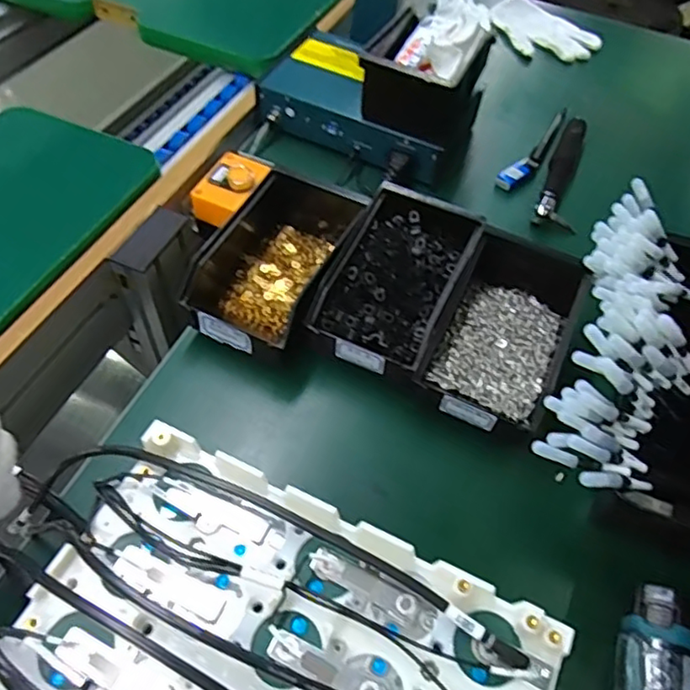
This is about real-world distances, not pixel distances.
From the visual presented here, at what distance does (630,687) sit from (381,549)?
21.6 centimetres

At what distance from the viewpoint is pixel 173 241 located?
59.0 centimetres

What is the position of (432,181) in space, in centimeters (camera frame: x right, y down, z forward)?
(10.1, -18.8, 69.9)

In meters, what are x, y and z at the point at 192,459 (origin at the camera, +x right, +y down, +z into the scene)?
(-0.084, 0.064, 0.337)

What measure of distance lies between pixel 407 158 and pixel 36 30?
629 millimetres

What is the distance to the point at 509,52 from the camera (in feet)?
2.900

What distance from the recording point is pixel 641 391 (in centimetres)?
42.2

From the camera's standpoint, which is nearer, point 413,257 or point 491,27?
point 413,257

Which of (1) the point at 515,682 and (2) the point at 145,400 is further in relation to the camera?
(2) the point at 145,400

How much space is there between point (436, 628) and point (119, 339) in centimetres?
47.9

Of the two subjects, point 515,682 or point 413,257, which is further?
point 413,257

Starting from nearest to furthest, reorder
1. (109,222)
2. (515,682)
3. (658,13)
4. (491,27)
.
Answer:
(515,682)
(109,222)
(491,27)
(658,13)

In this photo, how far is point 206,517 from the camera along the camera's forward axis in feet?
1.043

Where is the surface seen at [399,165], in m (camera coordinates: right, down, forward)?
(0.060, -0.199, 0.675)

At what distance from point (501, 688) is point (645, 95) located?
34.80 inches

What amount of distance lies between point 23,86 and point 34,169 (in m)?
1.874

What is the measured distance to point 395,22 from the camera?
668mm

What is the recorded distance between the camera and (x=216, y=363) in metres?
0.534

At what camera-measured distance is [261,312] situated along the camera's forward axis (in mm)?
564

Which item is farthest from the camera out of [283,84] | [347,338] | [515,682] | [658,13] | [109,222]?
[658,13]

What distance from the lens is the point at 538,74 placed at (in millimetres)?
879

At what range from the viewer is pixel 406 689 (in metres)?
0.277

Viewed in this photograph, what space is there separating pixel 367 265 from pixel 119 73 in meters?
2.075
